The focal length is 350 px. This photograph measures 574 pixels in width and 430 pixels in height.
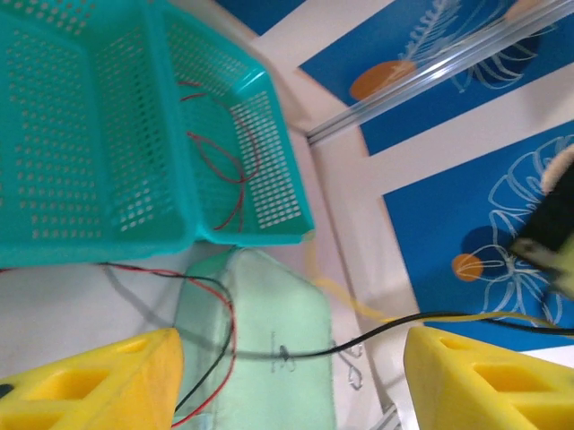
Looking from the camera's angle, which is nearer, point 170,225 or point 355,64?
point 170,225

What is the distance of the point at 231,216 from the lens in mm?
587

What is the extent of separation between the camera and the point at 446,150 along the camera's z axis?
0.835 meters

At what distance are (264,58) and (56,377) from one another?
712mm

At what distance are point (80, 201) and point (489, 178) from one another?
0.784 metres

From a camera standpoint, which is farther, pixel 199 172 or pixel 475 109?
pixel 475 109

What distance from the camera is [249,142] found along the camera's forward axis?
2.171ft

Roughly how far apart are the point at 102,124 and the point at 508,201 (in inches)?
30.67

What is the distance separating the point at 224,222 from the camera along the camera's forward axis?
572 mm

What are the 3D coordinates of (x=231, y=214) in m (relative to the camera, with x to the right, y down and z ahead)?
(-0.093, 0.000, 0.588)

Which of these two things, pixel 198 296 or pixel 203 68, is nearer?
pixel 198 296

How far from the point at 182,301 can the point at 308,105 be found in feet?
2.032

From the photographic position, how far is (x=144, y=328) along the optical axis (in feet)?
1.331

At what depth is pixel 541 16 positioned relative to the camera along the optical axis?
72.6 centimetres

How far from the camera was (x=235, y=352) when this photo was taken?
15.10 inches

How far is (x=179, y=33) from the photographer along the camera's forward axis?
1.705ft

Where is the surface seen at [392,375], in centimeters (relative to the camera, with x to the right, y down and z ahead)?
(25.5, 39.4, 85.4)

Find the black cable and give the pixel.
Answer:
(374, 332)
